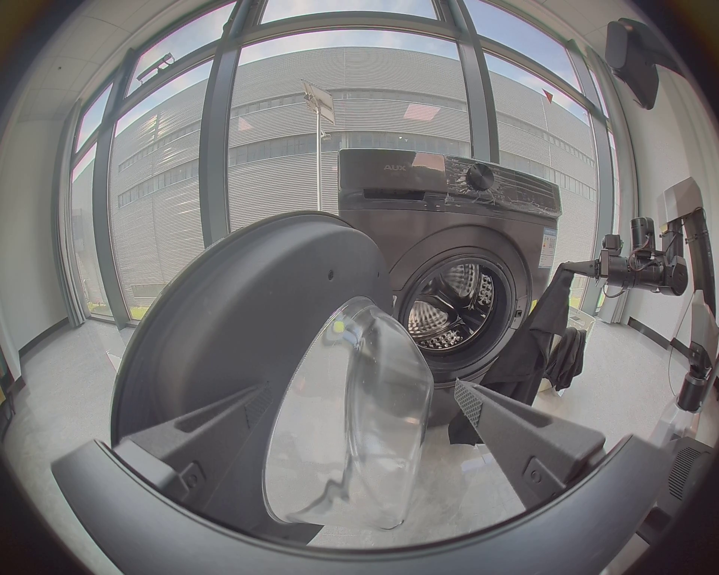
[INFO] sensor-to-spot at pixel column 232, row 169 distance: 89.5 centimeters
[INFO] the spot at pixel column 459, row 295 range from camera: 76.3 centimeters
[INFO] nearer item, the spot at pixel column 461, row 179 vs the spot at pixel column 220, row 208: the spot at pixel column 461, row 179
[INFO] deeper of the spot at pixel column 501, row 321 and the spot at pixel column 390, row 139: the spot at pixel column 390, row 139
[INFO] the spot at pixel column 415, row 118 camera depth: 83.8 centimeters
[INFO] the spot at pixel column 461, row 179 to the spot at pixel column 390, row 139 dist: 78.4 centimeters
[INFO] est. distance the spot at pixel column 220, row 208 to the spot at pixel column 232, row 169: 24.4 centimeters
